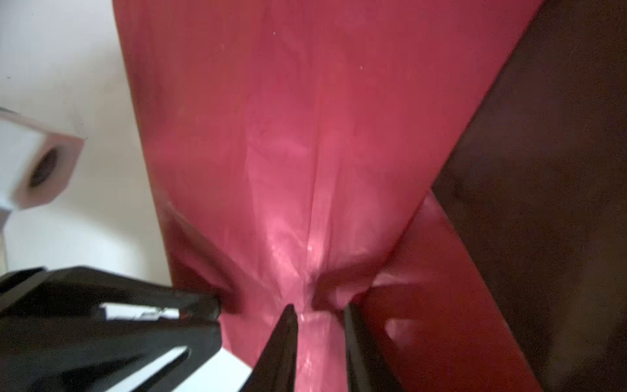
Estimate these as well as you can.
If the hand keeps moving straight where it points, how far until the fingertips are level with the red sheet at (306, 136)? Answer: approx. 27 mm
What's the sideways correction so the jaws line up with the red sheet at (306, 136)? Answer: left: 4 mm
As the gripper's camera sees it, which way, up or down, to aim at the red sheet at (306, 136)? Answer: up
